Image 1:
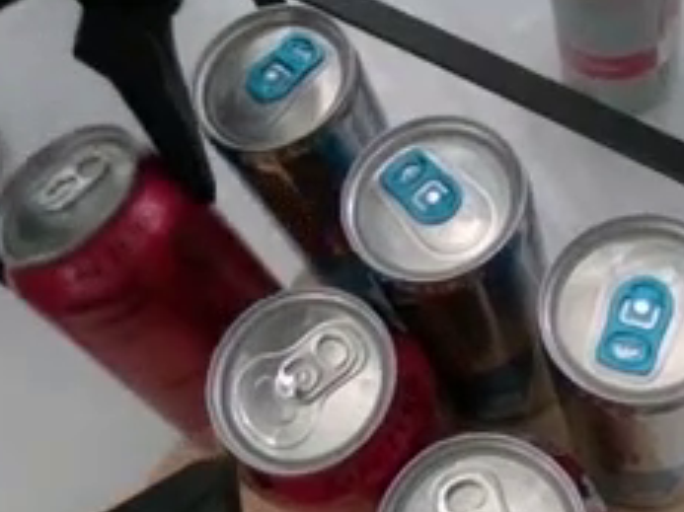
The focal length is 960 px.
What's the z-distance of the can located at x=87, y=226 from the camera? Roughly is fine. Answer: The can located at x=87, y=226 sits about 11in away.
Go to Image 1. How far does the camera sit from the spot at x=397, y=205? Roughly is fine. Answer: The camera is 11in from the spot at x=397, y=205.
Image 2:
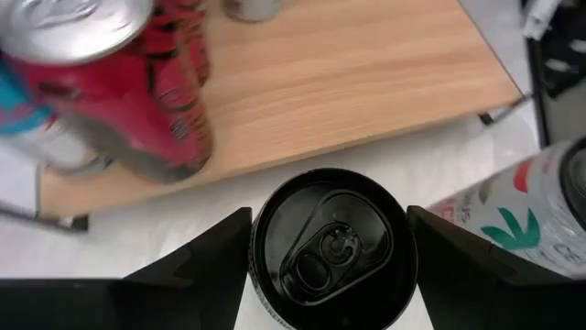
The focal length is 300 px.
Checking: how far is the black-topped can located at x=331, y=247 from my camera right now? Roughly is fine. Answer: I'd say 4in.
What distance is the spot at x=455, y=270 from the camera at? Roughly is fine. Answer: Roughly 3in from the viewpoint.
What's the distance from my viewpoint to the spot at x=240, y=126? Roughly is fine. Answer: 9in from the camera.
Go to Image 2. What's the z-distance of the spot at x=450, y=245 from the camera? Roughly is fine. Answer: The depth is 3in.
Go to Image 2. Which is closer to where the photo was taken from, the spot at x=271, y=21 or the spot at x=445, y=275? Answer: The spot at x=445, y=275.
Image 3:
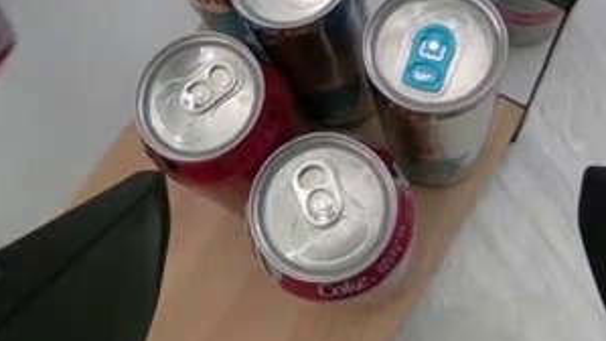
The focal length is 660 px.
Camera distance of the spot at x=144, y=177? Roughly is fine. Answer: The spot at x=144, y=177 sits about 4in away.
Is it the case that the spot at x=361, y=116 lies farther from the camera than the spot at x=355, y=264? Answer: yes
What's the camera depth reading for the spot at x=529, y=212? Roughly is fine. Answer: 15in, roughly.
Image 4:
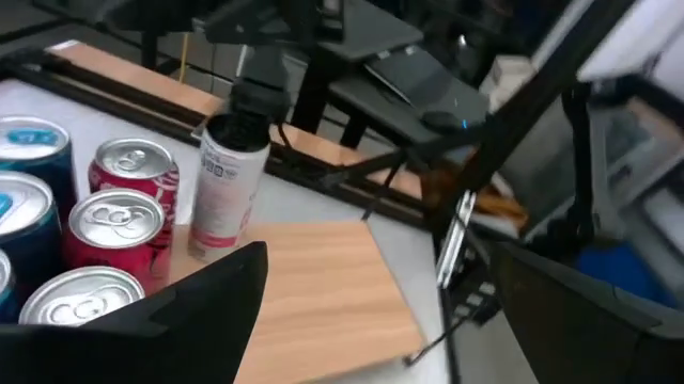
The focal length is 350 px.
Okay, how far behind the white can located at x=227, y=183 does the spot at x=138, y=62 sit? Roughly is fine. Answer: Around 74in, I think.
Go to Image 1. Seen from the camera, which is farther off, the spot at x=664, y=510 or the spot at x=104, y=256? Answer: It would be the spot at x=664, y=510.
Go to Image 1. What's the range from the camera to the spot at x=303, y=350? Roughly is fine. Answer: It's about 11in away.
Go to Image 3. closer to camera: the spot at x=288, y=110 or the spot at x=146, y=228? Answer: The nearer one is the spot at x=146, y=228.
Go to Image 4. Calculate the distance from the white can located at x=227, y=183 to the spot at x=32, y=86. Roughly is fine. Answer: 18in or so.
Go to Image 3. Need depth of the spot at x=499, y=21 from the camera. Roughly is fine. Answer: About 9in from the camera.
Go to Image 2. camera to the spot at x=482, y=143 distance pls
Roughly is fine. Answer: 12in, roughly.
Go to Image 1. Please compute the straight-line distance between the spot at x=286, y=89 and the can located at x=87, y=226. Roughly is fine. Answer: approx 3in
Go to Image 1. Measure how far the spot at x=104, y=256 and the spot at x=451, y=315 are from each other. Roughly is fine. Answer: Somewhere around 4in.
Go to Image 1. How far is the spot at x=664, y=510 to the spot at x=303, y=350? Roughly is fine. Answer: Around 6in, point to point.
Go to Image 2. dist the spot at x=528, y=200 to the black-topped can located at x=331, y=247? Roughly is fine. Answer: My estimate is 4in.
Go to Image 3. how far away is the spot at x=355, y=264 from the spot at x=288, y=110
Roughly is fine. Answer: Around 3in.
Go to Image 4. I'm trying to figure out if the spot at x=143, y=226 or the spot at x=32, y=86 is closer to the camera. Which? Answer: I'd say the spot at x=143, y=226.
